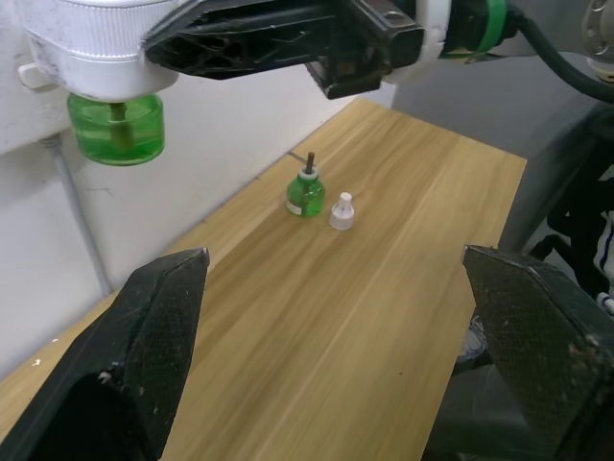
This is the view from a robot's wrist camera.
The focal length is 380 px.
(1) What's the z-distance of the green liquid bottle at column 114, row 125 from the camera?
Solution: Approx. 0.173 m
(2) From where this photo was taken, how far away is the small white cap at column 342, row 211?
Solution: Approx. 0.426 m
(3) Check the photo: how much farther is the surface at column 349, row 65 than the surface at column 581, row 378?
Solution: Approx. 0.087 m
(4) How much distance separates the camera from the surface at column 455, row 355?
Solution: Approx. 0.330 m
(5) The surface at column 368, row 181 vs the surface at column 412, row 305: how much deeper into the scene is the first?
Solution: Approx. 0.138 m
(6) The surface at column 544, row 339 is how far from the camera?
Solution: Approx. 0.070 m
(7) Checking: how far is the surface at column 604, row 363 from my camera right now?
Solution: Approx. 0.058 m
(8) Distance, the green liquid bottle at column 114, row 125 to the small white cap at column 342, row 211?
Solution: Approx. 0.286 m
